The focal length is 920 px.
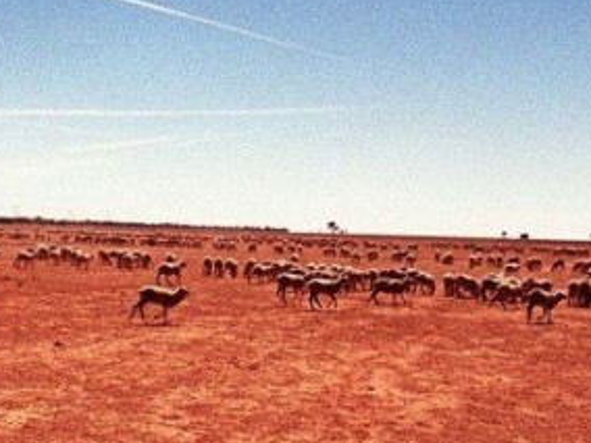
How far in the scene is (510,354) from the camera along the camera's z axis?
2168 cm

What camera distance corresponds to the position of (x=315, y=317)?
91.4 ft

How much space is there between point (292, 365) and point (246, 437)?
641cm

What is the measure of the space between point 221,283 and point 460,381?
79.7ft

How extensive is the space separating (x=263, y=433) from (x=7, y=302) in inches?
701

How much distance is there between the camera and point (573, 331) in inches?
1080

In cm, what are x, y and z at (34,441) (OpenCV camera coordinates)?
(-311, 263, 1066)

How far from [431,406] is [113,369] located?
18.2 feet

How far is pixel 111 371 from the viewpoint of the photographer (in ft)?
53.1

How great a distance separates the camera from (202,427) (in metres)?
12.1

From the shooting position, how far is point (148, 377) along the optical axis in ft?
51.7

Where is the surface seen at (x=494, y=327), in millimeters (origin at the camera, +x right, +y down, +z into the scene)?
(5314, 2946, 27473)

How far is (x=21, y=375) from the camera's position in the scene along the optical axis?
15129 millimetres

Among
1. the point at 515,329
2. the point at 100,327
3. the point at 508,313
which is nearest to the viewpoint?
the point at 100,327

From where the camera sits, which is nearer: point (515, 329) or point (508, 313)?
point (515, 329)

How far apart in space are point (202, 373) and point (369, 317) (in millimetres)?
12685

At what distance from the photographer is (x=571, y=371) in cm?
1955

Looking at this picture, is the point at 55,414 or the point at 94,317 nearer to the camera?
the point at 55,414

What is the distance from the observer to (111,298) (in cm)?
3103

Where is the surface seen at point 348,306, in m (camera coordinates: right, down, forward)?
(1.58, 2.88, 32.14)

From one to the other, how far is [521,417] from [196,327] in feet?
36.4

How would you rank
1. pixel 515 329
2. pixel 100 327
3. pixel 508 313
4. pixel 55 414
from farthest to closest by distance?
pixel 508 313
pixel 515 329
pixel 100 327
pixel 55 414

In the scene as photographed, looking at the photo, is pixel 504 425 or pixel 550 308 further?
pixel 550 308
